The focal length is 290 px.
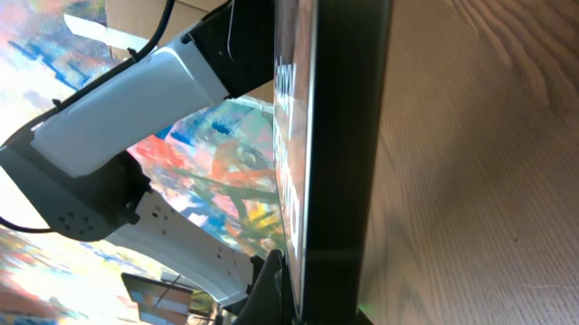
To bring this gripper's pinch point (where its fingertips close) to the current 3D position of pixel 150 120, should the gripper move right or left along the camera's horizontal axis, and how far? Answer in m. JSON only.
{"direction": "left", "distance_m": 0.114}

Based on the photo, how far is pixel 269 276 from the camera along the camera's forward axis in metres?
0.07

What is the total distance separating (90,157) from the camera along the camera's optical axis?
0.864ft

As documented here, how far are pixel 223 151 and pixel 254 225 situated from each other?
0.46m

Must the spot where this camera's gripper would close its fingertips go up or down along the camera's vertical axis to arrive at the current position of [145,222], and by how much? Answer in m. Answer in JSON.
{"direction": "down", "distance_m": 0.035}

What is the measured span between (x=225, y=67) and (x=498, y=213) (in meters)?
0.25

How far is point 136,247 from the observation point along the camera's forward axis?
328mm

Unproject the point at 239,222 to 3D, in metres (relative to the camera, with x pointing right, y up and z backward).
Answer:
(-0.216, -0.280, -1.335)

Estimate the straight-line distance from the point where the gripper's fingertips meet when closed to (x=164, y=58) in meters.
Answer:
0.19

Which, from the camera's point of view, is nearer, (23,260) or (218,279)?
(218,279)

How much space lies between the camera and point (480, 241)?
25.5cm

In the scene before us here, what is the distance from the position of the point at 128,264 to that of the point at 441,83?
1.97m

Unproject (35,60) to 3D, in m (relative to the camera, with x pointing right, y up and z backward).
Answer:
(-0.728, 0.291, -0.843)

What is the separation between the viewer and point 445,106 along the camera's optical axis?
344 mm

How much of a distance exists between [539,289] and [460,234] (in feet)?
0.25

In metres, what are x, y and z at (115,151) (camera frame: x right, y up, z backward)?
(-0.153, 0.009, -0.261)

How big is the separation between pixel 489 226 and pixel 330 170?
0.27 metres

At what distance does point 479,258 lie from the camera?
0.827 feet

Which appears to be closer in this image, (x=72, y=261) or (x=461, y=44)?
(x=461, y=44)

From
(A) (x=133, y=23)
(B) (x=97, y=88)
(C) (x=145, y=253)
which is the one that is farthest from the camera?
(A) (x=133, y=23)

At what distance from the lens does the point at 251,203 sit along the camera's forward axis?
1.24 meters

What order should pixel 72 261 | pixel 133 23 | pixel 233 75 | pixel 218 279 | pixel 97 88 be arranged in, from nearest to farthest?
1. pixel 233 75
2. pixel 97 88
3. pixel 218 279
4. pixel 133 23
5. pixel 72 261

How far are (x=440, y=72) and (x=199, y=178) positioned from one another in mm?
954

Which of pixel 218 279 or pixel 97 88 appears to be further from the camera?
pixel 218 279

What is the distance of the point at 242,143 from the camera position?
3.294ft

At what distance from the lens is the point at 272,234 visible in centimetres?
138.4

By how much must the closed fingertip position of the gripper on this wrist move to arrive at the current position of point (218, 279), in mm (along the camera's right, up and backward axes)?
(-89, -121, -289)
